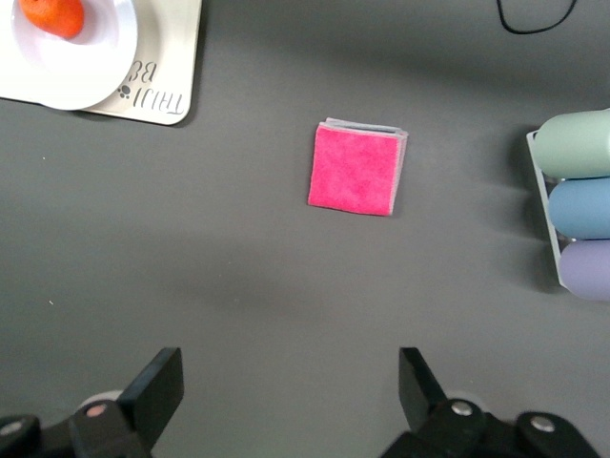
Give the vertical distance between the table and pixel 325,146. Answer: 16 millimeters.
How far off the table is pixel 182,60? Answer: 0 millimeters.
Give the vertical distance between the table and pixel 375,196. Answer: 15 millimeters.
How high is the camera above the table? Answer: 542 millimeters.
